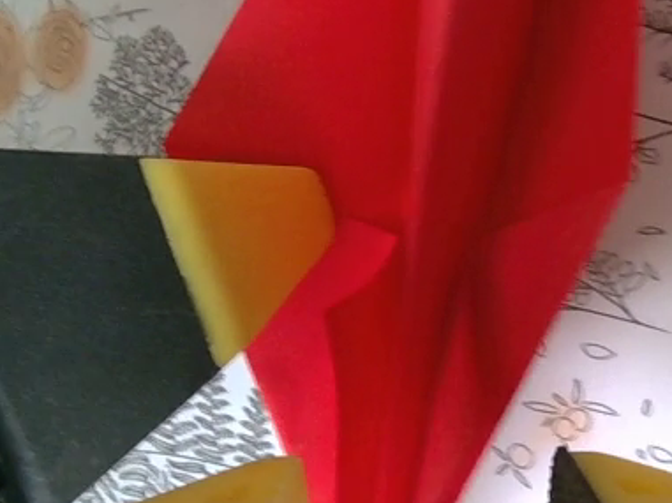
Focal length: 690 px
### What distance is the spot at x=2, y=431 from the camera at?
About 10.7 centimetres

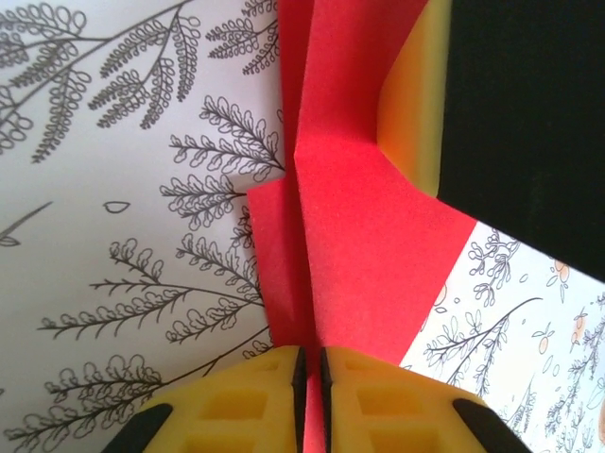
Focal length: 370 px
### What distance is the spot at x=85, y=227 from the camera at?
About 6.7 centimetres

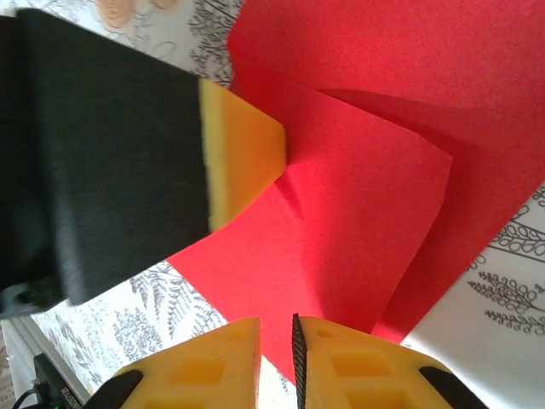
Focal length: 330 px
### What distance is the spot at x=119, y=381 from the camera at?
About 5.9 centimetres

